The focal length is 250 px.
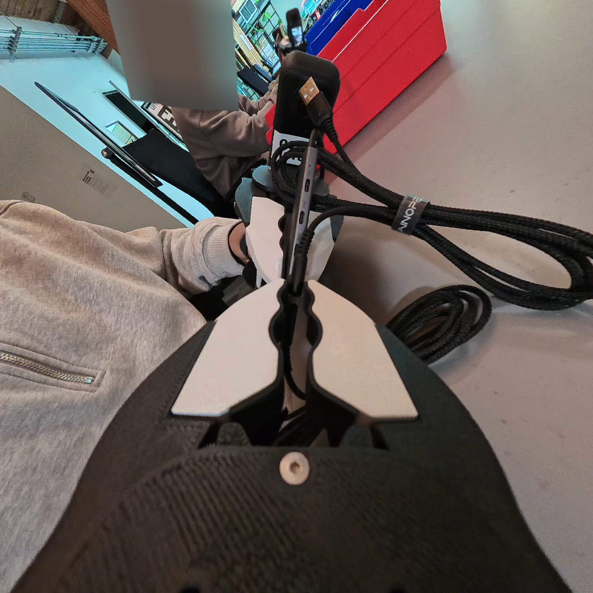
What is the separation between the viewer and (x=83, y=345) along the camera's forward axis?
0.24m

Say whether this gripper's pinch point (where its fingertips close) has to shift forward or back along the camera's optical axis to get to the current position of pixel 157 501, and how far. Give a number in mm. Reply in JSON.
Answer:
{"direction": "back", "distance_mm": 100}

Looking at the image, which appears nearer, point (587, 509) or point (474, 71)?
point (587, 509)

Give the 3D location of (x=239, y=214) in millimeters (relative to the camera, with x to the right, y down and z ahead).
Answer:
(-43, -62, 190)

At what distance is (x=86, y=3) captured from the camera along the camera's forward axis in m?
1.24

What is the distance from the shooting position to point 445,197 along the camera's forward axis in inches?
8.57

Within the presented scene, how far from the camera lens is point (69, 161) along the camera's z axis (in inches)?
129.96

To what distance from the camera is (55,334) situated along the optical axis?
22.7 centimetres

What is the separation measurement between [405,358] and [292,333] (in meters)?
0.08

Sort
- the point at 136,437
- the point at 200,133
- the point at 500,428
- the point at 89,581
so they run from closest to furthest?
1. the point at 89,581
2. the point at 136,437
3. the point at 500,428
4. the point at 200,133

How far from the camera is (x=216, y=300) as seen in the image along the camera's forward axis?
45.0 cm

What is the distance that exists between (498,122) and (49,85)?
534.9 centimetres

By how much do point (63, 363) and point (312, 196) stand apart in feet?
0.84

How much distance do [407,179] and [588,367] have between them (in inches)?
8.77

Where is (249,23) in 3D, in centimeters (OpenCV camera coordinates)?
(-89.1, -520.7, 473.7)

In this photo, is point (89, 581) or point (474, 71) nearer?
point (89, 581)

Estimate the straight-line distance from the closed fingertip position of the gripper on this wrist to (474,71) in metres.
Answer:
0.36

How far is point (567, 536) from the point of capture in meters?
0.09

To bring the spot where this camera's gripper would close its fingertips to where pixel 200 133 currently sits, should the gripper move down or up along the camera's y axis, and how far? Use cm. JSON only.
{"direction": "up", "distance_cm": 61.9}

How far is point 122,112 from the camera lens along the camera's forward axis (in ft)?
13.95

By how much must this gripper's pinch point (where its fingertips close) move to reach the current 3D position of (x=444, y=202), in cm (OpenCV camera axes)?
(12.9, -7.4, 7.0)

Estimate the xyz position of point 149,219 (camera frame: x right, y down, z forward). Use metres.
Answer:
(-2.290, -1.197, 3.879)

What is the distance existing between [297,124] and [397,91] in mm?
289

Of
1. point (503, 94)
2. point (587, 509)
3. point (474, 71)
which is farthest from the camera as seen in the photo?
point (474, 71)

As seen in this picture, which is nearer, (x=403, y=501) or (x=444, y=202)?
(x=403, y=501)

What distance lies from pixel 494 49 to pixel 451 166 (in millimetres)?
194

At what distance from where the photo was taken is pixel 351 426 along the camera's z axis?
0.219 feet
